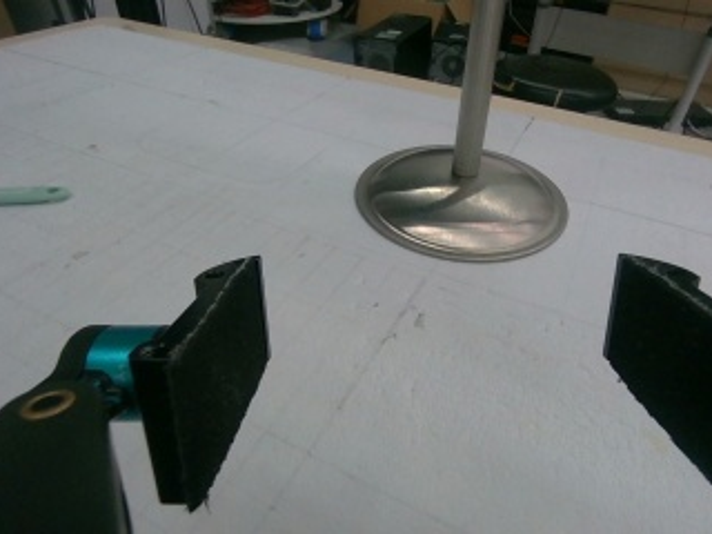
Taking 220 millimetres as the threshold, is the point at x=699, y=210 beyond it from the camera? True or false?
True
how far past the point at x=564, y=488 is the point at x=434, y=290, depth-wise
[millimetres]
84
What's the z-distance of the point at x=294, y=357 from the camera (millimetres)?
229
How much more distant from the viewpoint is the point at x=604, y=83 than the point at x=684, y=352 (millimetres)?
1025
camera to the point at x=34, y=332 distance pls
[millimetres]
243
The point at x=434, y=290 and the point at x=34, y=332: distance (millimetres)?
201
